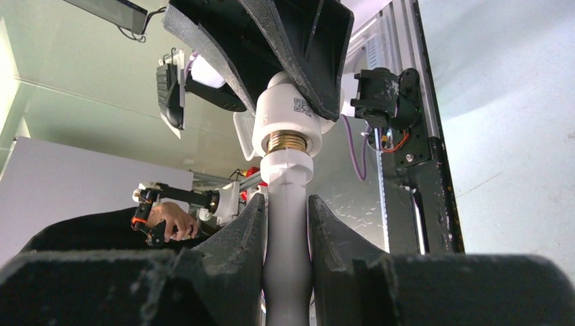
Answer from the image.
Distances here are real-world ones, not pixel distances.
**Estimate the distance that separates the spot at pixel 135,158 and the spot at pixel 380,168. No need to be exact.**
200 cm

**Estimate the distance that separates the spot at pixel 99,118 and the spot at pixel 520,241. No need to be exact.**
192 cm

**Estimate the distance that separates the spot at pixel 561,61 and the spot at pixel 420,238. No need to be exact.**
32 cm

**How far back from the lens is the spot at pixel 338,102? No need to be exact.**
16 cm

**Which has the lower depth value, the spot at pixel 520,241 or the spot at pixel 99,118?**
the spot at pixel 520,241

**How far away from the viewer does the spot at pixel 420,238 sit? No need to be exact.**
50 cm

**farther from camera: the spot at pixel 135,158 or the spot at pixel 380,168?**
the spot at pixel 135,158

**Say the depth of the spot at pixel 561,61. No need to be exact.**
39 cm

